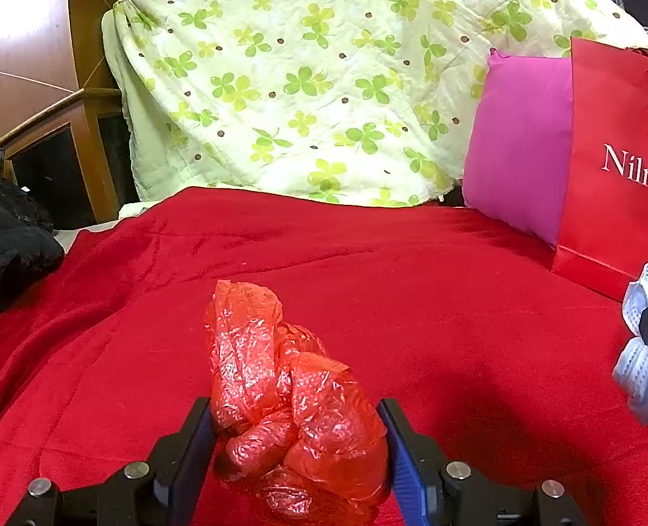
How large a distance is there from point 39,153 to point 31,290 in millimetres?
553

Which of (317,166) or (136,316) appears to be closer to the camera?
(136,316)

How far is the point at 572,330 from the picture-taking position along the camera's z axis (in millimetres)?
295

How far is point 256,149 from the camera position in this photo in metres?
0.80

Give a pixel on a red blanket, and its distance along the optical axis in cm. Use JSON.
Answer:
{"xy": [405, 281], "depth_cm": 41.1}

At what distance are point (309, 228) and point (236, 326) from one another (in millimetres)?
508

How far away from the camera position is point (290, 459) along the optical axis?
8.0cm

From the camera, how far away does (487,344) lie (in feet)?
0.97

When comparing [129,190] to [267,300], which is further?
[129,190]

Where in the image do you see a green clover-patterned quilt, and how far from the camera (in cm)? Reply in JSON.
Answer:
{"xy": [322, 65], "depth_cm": 84.9}

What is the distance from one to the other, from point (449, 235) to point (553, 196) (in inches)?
7.61

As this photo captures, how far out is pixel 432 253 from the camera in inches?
18.49

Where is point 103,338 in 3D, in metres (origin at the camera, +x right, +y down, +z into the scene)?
(-0.288, 0.089, 0.369)

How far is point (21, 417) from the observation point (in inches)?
9.23

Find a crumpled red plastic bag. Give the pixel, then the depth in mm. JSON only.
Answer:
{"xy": [294, 408], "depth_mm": 83}

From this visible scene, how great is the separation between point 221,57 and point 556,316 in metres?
0.97

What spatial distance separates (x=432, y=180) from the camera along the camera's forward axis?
33.10 inches

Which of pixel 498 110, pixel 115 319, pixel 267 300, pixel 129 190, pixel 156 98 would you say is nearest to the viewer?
pixel 267 300

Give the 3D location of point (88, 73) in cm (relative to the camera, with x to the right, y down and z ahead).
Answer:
(-63.6, -58.3, 68.8)

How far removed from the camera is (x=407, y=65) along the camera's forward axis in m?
0.83
